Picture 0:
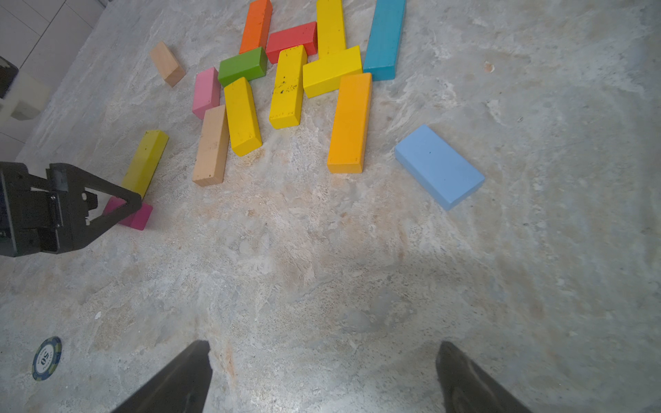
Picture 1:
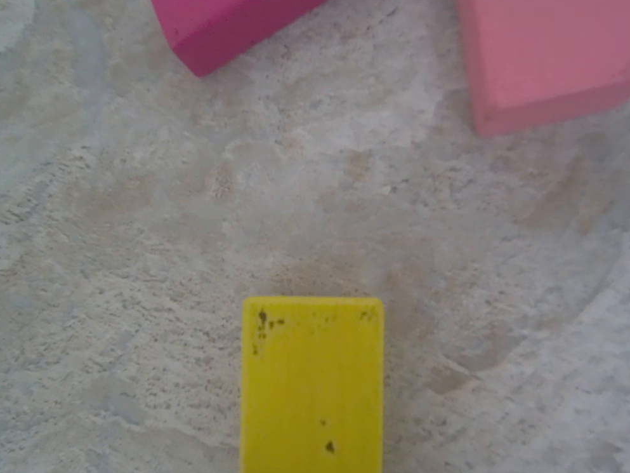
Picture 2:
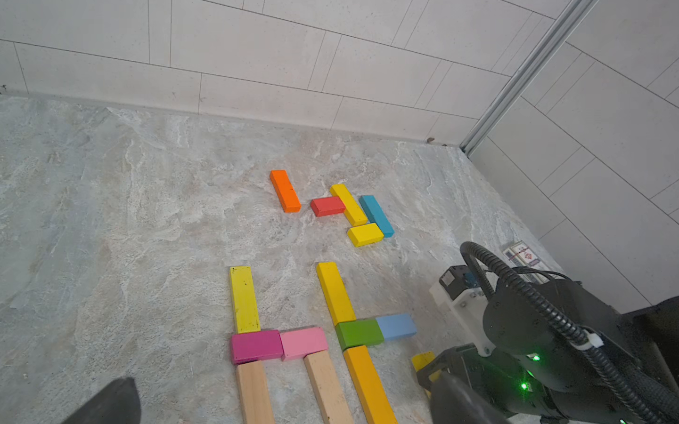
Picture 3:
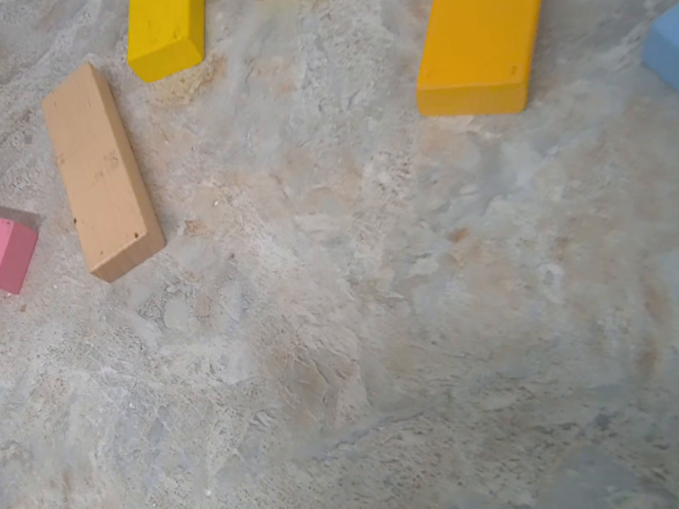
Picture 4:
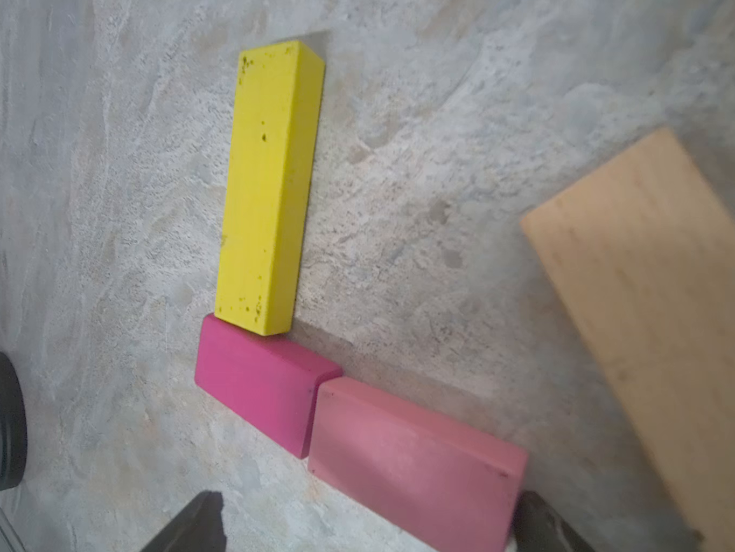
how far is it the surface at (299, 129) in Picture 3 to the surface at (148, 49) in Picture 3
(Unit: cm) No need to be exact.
A string stretched from the surface at (299, 129) in Picture 3 to the surface at (148, 49) in Picture 3 would measure 7 centimeters.

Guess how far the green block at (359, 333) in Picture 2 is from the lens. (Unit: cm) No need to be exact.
The green block at (359, 333) in Picture 2 has a depth from the camera of 43 centimeters.

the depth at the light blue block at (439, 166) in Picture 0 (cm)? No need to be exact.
The z-distance from the camera to the light blue block at (439, 166) in Picture 0 is 17 centimeters.

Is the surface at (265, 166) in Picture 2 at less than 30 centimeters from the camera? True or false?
false

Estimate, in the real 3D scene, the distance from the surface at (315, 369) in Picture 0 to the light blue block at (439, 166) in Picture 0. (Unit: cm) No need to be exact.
The surface at (315, 369) in Picture 0 and the light blue block at (439, 166) in Picture 0 sit about 17 centimeters from each other.

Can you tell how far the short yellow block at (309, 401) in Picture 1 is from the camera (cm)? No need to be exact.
The estimated depth of the short yellow block at (309, 401) in Picture 1 from the camera is 8 centimeters.

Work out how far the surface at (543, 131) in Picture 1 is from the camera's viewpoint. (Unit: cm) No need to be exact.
The image puts the surface at (543, 131) in Picture 1 at a depth of 9 centimeters.

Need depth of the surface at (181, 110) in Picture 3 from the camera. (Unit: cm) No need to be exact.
Judging by eye, the surface at (181, 110) in Picture 3 is 23 centimeters from the camera.

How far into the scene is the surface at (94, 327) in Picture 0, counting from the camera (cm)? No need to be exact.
The depth of the surface at (94, 327) in Picture 0 is 25 centimeters.

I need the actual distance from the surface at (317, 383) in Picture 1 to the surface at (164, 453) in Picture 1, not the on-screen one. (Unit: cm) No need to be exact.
The real-world distance between the surface at (317, 383) in Picture 1 and the surface at (164, 453) in Picture 1 is approximately 5 centimeters.

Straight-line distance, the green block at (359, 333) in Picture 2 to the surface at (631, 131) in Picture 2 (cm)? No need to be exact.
The real-world distance between the green block at (359, 333) in Picture 2 and the surface at (631, 131) in Picture 2 is approximately 68 centimeters.

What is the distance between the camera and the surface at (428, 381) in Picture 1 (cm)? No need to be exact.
The image puts the surface at (428, 381) in Picture 1 at a depth of 9 centimeters.

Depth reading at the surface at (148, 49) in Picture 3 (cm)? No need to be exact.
The surface at (148, 49) in Picture 3 sits 23 centimeters from the camera.

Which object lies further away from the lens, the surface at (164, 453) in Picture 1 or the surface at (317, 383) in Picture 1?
Depth comparison of the surface at (164, 453) in Picture 1 and the surface at (317, 383) in Picture 1: the farther is the surface at (164, 453) in Picture 1.

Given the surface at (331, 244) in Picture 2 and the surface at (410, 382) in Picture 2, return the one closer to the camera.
For the surface at (331, 244) in Picture 2 versus the surface at (410, 382) in Picture 2, closer to the camera is the surface at (410, 382) in Picture 2.

